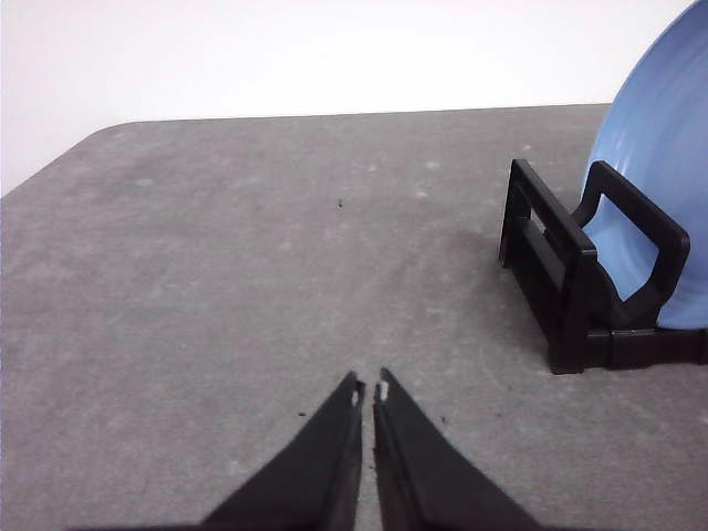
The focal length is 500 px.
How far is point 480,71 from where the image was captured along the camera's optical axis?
67.1cm

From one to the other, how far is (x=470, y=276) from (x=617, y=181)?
0.366ft

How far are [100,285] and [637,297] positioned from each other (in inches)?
14.02

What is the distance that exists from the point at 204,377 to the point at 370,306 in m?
0.112

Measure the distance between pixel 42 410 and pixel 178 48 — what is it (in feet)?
1.758

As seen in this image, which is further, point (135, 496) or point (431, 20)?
point (431, 20)

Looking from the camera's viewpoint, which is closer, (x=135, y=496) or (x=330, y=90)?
(x=135, y=496)

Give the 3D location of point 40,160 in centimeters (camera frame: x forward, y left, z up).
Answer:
(74.2, 48.1, 15.2)

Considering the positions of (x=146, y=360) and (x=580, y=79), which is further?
(x=580, y=79)

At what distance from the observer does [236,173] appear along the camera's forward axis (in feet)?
1.773

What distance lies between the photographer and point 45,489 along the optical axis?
0.232 meters

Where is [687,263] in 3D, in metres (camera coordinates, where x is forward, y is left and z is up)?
(0.292, -0.185, 0.000)

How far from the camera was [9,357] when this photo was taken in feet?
1.013

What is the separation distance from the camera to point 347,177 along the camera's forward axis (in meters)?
0.518

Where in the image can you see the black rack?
[574, 282]

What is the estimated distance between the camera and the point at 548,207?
10.94 inches

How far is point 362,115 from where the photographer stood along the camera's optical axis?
0.693 meters

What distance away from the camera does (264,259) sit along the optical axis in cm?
39.1
